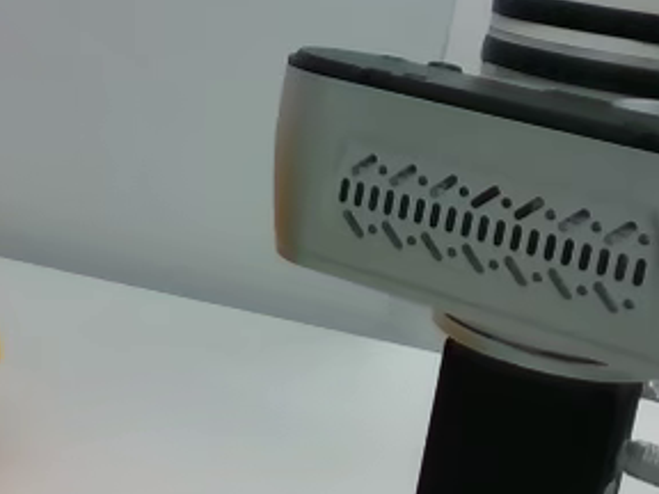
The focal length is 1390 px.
Query: How far apart, point to point, are point (x=399, y=337) and point (x=60, y=300)? Give it in millimetres.
Result: 219
Query: In this picture, how far from the camera is point (x=280, y=271)? Give it in millimetres.
Result: 879
Query: From the camera, how far is point (x=397, y=339)? Give it in millimetres.
Result: 891
Query: Where along the depth axis is point (x=60, y=300), counting from the camera? Give it in millimetres.
Result: 802
Query: Kindly provide the distance between point (x=397, y=339) and point (x=202, y=428). Give it in millimetres.
Result: 258
